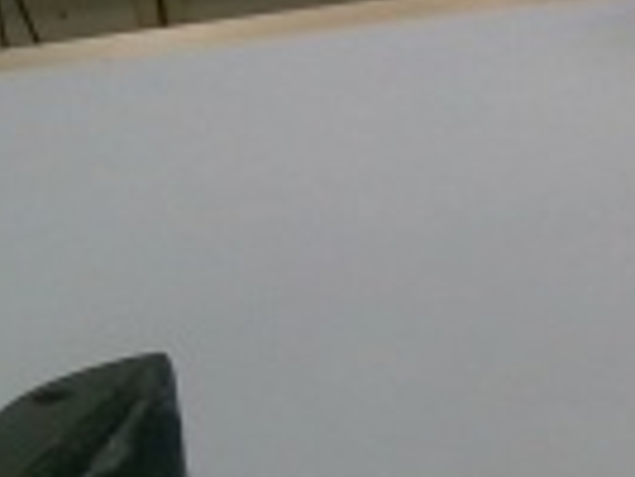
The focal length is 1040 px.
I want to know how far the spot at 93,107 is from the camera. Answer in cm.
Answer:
41.1 cm
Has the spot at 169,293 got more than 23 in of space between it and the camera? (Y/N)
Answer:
N
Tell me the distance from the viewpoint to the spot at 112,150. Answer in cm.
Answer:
37.8 cm
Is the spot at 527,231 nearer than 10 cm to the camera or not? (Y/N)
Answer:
N
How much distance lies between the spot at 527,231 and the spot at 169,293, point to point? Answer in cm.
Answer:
10.4 cm
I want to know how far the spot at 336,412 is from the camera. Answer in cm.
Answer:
24.6 cm
